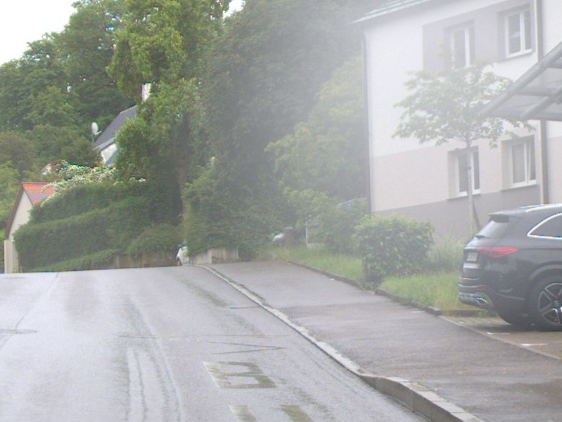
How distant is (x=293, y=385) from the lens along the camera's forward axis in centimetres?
2218

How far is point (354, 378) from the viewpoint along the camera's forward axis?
23.3 m

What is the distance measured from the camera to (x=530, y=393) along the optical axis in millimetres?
18913

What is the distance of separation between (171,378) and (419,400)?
3.38 meters

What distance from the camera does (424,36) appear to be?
53.4 meters

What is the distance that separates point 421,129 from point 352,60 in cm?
1955

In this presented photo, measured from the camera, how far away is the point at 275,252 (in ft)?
241

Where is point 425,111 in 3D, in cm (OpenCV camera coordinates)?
(332, -229, 5332)

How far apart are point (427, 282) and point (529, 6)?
14039 millimetres

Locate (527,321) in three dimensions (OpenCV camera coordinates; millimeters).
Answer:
(3307, 1468, 31052)

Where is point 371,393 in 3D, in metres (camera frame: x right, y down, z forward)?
(0.84, 1.68, 21.35)

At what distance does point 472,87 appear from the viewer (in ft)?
152

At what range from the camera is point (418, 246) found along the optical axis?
1690 inches

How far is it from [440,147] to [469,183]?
4.81 feet

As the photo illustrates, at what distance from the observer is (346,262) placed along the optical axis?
50561 millimetres

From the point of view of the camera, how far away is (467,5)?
5181 centimetres
